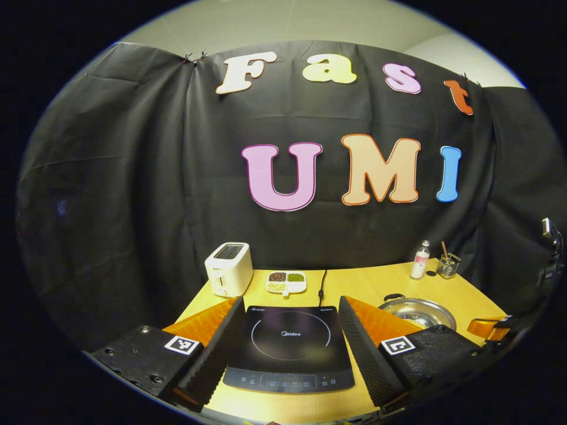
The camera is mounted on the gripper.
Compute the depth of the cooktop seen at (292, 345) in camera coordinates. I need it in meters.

0.337 m

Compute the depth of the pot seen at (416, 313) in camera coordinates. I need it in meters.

0.382 m

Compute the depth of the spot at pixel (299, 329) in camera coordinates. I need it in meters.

0.395 m

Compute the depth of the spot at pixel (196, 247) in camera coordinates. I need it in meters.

0.773 m

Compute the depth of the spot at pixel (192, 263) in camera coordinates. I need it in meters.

0.761 m

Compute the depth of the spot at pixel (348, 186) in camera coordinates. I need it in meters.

0.662 m

